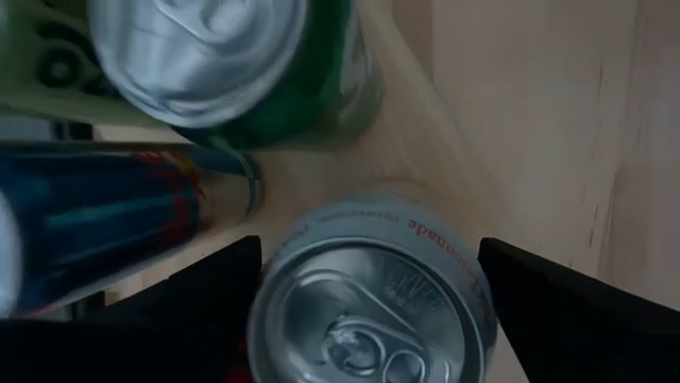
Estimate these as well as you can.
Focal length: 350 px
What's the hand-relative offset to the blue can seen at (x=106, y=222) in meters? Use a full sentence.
The arm brings its fingertips to the blue can seen at (x=106, y=222) by translating the gripper 0.082 meters left, 0.012 meters up and 0.002 meters back.
